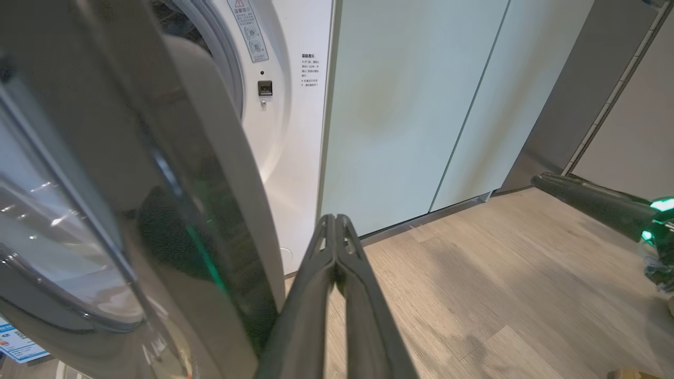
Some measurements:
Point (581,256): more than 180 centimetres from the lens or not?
no

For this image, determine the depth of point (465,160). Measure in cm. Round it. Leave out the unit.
74

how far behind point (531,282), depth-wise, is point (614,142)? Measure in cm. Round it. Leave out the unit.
35

